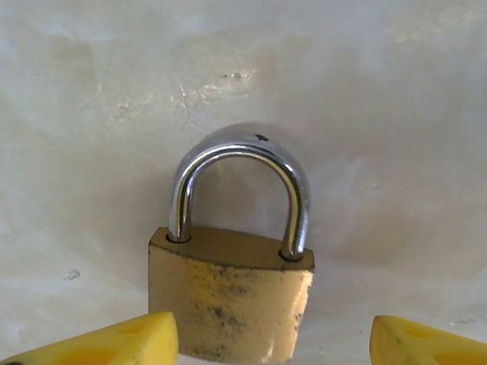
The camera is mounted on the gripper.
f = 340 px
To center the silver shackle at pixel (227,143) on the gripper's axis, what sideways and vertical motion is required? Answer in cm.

Left 1.2 cm; up 4.8 cm.

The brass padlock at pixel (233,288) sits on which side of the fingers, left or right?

Left.

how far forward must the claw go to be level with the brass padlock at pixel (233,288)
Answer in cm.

0.6 cm.

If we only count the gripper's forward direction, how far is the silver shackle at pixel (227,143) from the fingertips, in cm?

1.9 cm.

